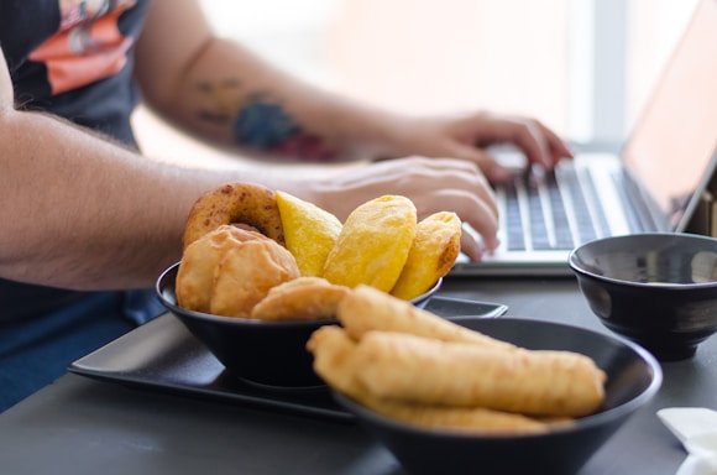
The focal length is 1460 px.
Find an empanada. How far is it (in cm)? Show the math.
Pixel: (373, 244)
Edge pixels: (340, 283), (409, 199)
Span in pixels = √((409 - 340)² + (283 - 199)²) = 109 px
Real span ≈ 6.2 cm
Depth = focal length · real span / span in pixels = 1460 · 6.2 / 109 = 83.0 cm
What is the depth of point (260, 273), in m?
0.800
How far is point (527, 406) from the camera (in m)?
0.681
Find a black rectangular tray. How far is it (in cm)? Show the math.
Pixel: (209, 379)
Edge pixels: (72, 371), (506, 308)
Span in pixels = √((506 - 72)² + (371 - 308)²) = 439 px
Real span ≈ 26.3 cm
Depth = focal length · real span / span in pixels = 1460 · 26.3 / 439 = 87.5 cm
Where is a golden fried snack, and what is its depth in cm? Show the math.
Pixel: (479, 376)
Edge pixels: (355, 361), (602, 391)
Span in pixels = √((602 - 355)² + (391 - 361)²) = 249 px
Real span ≈ 11.5 cm
Depth = focal length · real span / span in pixels = 1460 · 11.5 / 249 = 67.4 cm
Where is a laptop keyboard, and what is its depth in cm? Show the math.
Pixel: (551, 210)
Edge pixels: (504, 214), (601, 208)
Span in pixels = √((601 - 504)² + (214 - 208)²) = 97 px
Real span ≈ 8.3 cm
Depth = focal length · real span / span in pixels = 1460 · 8.3 / 97 = 124.9 cm
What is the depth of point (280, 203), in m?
0.902
